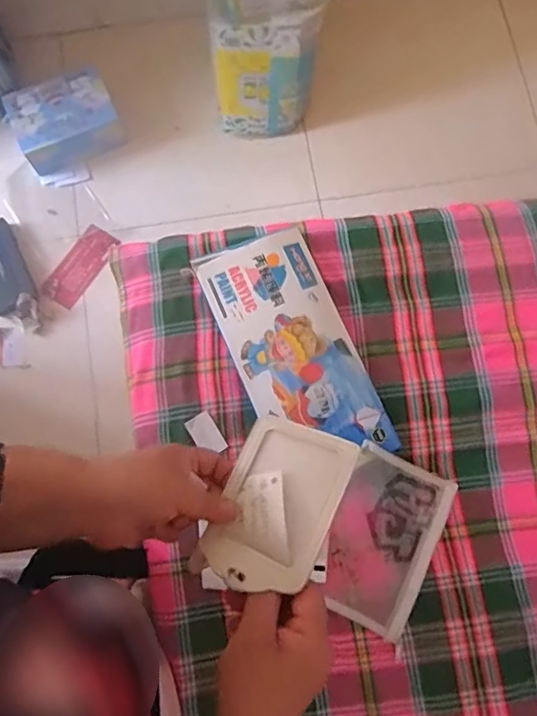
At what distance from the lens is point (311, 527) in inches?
15.33

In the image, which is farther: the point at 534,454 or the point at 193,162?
the point at 193,162

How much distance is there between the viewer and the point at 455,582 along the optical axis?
24.88 inches

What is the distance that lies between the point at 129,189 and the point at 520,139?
1000mm

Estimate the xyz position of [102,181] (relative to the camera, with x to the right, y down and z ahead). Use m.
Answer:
(-0.415, -0.440, 1.339)

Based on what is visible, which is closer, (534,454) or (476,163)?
(534,454)

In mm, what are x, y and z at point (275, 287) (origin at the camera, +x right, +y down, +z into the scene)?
(9, -88, 670)

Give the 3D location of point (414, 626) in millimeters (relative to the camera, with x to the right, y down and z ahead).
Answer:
(169, 311, 619)

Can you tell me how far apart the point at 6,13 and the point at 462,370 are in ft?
4.737

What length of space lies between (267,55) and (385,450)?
0.955m

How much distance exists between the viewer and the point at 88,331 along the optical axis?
123.0 cm

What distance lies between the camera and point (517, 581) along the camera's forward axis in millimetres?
633

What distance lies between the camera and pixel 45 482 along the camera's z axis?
35.8 cm

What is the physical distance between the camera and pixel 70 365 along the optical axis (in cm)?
123.1

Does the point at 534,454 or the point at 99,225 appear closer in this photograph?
the point at 534,454

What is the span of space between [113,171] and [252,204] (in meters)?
0.356

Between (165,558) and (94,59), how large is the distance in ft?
4.069

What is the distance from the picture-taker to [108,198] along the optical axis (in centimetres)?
134.5

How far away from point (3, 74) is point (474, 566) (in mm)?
1508

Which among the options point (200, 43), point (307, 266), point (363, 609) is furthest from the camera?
point (200, 43)

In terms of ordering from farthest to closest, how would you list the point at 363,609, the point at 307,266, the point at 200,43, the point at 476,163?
the point at 476,163 > the point at 200,43 > the point at 307,266 > the point at 363,609

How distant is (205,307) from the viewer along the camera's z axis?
68.3cm

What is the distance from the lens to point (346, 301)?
69.6 centimetres
